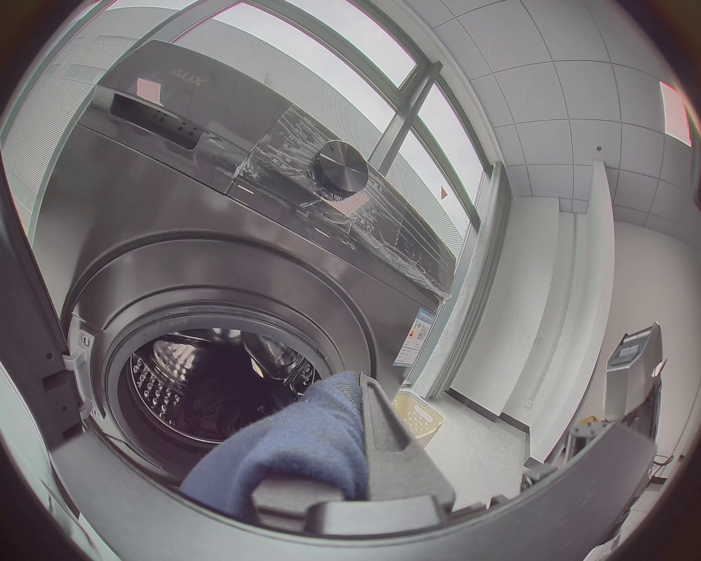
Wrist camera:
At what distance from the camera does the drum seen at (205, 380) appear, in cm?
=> 35.8
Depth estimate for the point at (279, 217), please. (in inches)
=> 6.4
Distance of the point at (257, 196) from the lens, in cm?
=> 14.9
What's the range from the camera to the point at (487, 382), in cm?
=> 166.3
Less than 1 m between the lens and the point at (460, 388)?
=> no
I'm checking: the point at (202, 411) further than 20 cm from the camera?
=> yes
